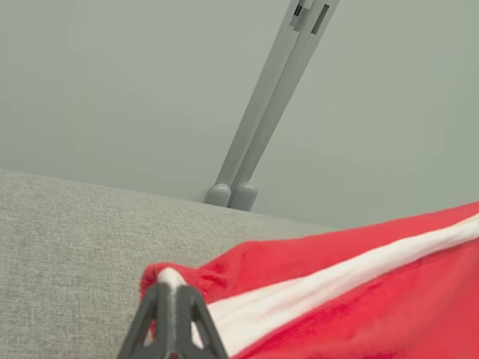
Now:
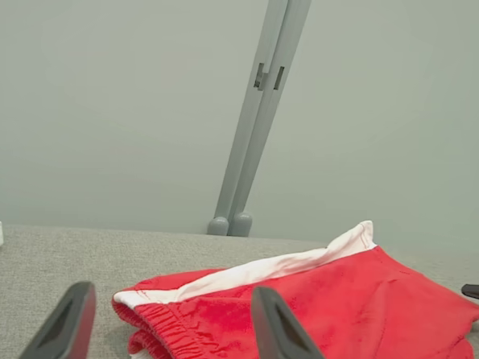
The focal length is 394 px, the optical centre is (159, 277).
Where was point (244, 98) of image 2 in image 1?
[275, 39]
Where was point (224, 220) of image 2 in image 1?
[226, 189]
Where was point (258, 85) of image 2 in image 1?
[293, 24]
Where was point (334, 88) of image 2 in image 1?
[382, 42]
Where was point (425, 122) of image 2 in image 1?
[469, 103]
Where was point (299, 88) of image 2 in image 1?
[343, 36]
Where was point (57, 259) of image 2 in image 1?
[5, 222]
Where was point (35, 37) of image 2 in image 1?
out of view
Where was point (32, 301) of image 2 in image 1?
out of view
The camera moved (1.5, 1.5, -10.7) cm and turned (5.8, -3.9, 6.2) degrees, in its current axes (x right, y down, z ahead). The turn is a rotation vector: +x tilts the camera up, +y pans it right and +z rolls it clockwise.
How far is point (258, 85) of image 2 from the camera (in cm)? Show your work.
In image 1: (293, 24)
Lens distortion: too large to triangulate
Depth by eye: about 58.6 cm
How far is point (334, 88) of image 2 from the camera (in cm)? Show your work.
In image 1: (382, 42)
Lens distortion: too large to triangulate
Depth by eye: about 61.7 cm
